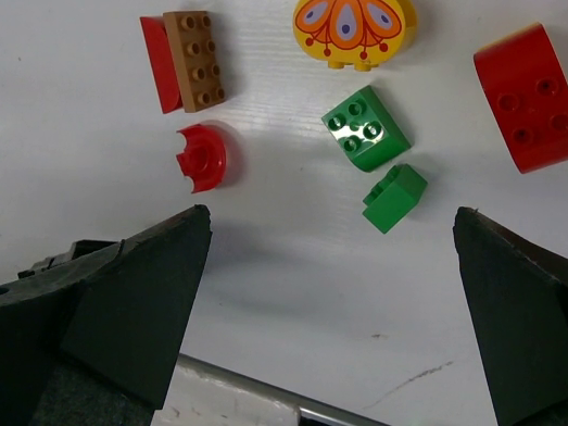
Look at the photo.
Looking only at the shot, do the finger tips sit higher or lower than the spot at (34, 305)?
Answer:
Higher.
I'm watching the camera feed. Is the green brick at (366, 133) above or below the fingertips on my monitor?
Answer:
Above.
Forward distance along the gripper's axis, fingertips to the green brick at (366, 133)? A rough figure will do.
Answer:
4 in.
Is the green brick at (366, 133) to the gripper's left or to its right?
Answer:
Right.
